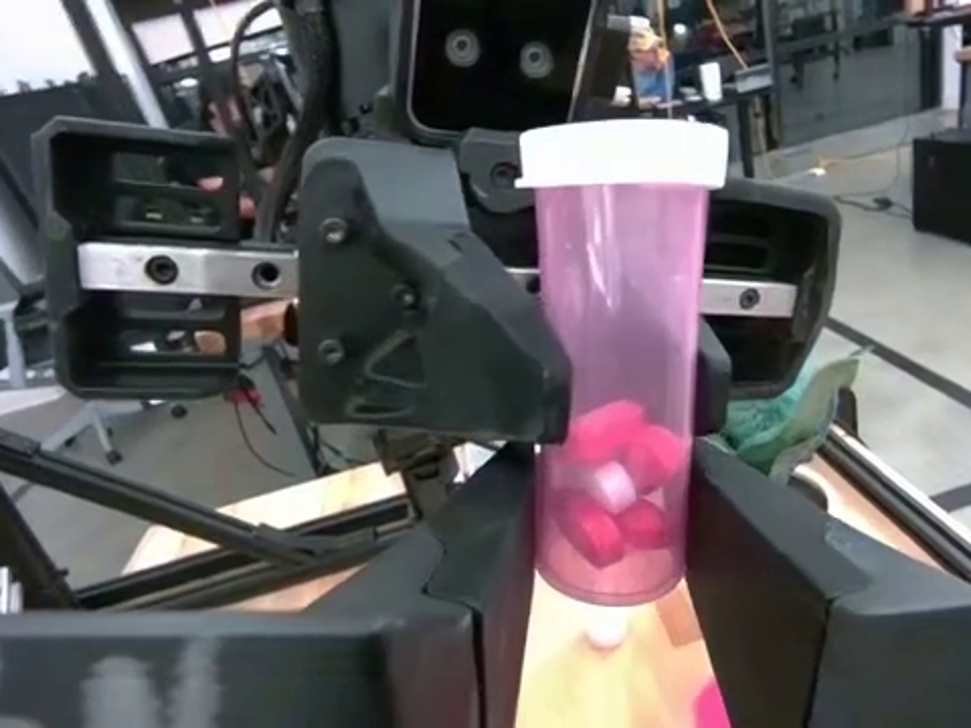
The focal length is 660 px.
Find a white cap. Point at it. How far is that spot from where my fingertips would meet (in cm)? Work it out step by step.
Where the fingertips would meet: at (619, 474), depth: about 10.9 cm
White cap: at (624, 150), depth: about 7.7 cm
Forward = object depth - fingertip depth = 7.7 - 10.9 = -3.2 cm
Right of the fingertips: about -0.3 cm
Down from the fingertips: about -4.3 cm
Straight-line distance = sqrt(forward^2 + right^2 + down^2) = sqrt((-3.2)^2 + (-0.3)^2 + (-4.3)^2) = 5.4 cm
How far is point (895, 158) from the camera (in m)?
4.75
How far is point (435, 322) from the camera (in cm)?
10.8
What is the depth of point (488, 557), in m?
0.07
